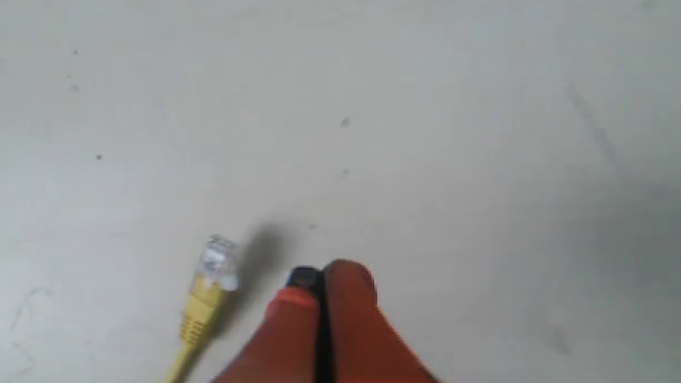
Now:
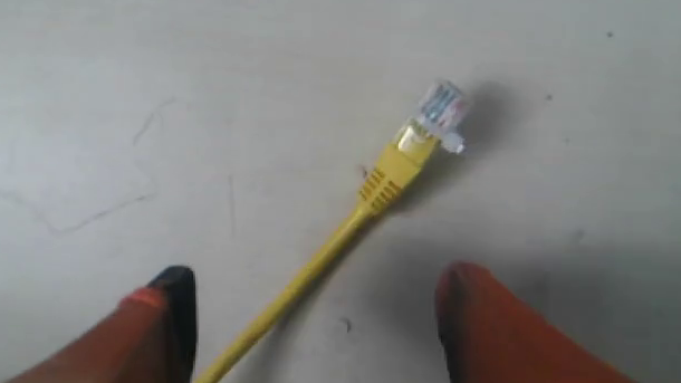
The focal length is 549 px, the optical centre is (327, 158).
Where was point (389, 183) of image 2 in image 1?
[195, 323]
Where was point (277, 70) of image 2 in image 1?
[109, 247]
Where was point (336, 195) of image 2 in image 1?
[170, 336]
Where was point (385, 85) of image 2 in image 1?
[191, 241]
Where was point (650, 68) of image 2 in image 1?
[372, 189]
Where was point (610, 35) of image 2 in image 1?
[340, 171]
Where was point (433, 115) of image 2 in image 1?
[212, 266]
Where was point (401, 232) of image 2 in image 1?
[224, 355]
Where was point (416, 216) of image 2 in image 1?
[233, 339]
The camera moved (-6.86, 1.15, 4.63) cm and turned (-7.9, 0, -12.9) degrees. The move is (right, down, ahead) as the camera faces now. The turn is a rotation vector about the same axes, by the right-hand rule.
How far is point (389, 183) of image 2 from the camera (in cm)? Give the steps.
Same point in image 1: (195, 323)
Lens distortion: small
Corrected for the turn = (195, 323) rotated by (7.9, 0, 12.9) degrees = (174, 212)
Shift in x = 174 - 389 = -215 px
Pixels from centre = 174 - 327 = -153 px
Depth = (focal length * move right - pixels from centre * move ahead) / shift = (549 * (-6.86) - (-153) * 4.63) / (-215) = (-3766.14 - (-708.39)) / (-215) = -3057.75 / (-215) = 14.2 cm
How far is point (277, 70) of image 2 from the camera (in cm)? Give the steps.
Same point in image 1: (109, 247)
Lens distortion: small
Corrected for the turn = (109, 247) rotated by (7.9, 0, 12.9) degrees = (105, 121)
Shift in x = 105 - 277 = -172 px
Pixels from centre = 105 - 327 = -222 px
Depth = (focal length * move right - pixels from centre * move ahead) / shift = (549 * (-6.86) - (-222) * 4.63) / (-172) = (-3766.14 - (-1027.86)) / (-172) = -2738.28 / (-172) = 15.9 cm
